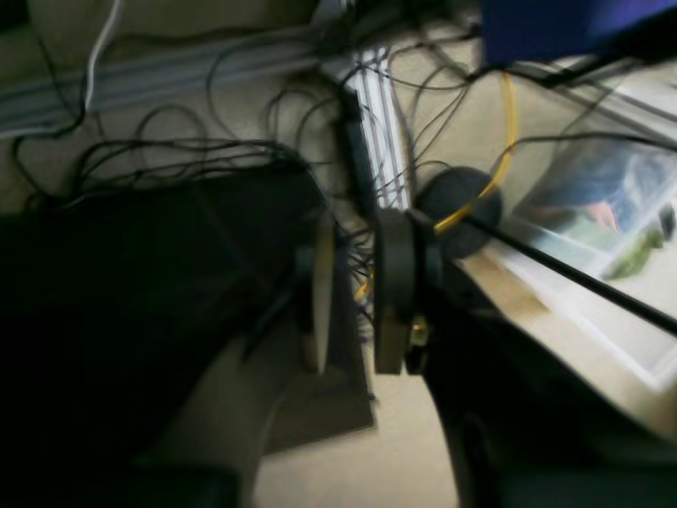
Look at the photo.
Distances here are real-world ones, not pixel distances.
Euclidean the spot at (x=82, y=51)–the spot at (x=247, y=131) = 0.179 m
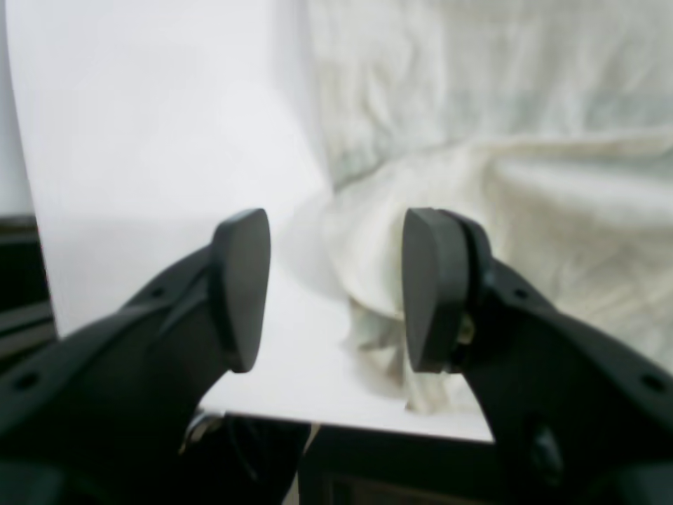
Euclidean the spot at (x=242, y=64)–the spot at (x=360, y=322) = 0.160 m
